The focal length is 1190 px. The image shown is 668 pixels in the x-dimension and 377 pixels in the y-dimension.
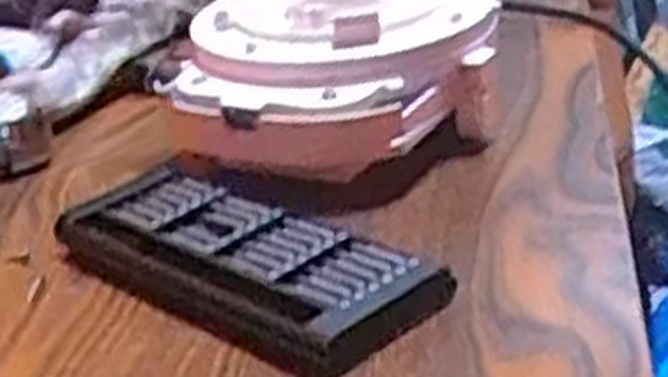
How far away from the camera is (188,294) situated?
0.435 metres

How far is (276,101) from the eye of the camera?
1.604ft

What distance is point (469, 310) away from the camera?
16.38 inches

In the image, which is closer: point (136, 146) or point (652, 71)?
point (136, 146)

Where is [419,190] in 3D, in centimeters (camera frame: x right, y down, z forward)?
(3.5, 0.1, 49.9)

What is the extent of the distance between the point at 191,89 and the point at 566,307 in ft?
0.640

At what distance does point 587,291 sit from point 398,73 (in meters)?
0.127

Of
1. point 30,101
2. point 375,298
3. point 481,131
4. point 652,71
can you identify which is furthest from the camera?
point 652,71

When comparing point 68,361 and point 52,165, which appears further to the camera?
point 52,165

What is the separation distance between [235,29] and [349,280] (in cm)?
16.5

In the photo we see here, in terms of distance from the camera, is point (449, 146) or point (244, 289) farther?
point (449, 146)

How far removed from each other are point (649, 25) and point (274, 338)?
1.426 m

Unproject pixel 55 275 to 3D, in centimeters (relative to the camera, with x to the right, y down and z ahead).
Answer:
(-11.1, 3.4, 46.8)

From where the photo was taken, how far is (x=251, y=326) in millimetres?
409

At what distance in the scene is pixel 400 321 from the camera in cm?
40.2

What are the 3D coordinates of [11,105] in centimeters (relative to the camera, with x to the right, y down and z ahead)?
(-15.9, -4.1, 58.2)

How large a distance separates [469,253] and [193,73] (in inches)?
6.13

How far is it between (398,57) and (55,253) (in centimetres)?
16.2

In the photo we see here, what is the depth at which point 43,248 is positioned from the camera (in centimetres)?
48.6

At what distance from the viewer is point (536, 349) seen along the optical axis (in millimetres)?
394

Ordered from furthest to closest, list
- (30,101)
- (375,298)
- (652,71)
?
(652,71) → (30,101) → (375,298)

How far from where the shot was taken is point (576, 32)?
2.122 ft

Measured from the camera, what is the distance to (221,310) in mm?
421
